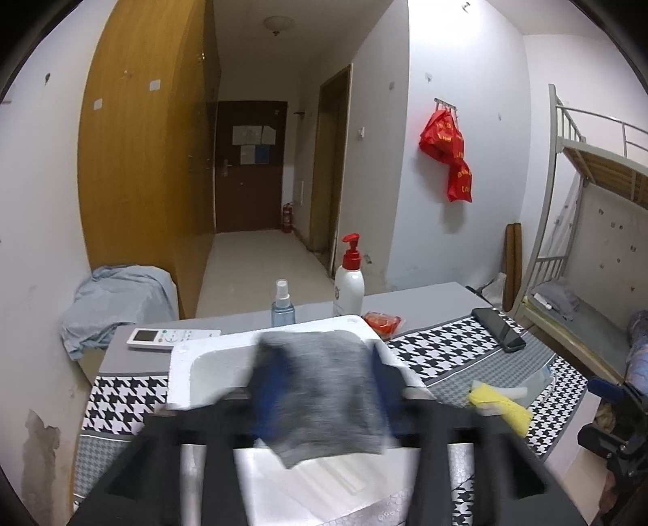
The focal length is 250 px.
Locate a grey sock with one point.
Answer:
(324, 389)

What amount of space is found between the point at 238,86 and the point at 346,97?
2.135m

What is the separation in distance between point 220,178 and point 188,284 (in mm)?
2353

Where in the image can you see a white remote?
(170, 336)

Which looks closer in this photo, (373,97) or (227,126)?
(373,97)

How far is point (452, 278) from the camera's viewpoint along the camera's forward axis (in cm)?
182.4

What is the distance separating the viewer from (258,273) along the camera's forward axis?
2.439 meters

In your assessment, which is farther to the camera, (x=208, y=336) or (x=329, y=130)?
(x=329, y=130)

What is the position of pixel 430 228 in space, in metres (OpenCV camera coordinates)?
(0.691, -0.357, 1.528)

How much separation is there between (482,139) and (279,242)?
8.968 feet

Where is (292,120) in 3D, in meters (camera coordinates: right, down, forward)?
(-0.509, -2.430, 3.164)

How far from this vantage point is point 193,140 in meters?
1.560

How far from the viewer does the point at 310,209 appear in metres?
2.884

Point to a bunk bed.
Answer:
(594, 331)

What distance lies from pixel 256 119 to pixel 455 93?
2.880 m

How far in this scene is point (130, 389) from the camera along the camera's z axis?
0.276 metres

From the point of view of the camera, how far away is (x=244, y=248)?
9.936 feet

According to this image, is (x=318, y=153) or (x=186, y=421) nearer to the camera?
(x=186, y=421)

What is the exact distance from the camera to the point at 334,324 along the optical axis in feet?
0.738

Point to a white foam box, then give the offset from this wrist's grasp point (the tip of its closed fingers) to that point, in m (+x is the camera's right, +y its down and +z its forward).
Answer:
(195, 364), offset (-0.100, 0.029, 0.035)

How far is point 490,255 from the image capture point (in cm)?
190.8
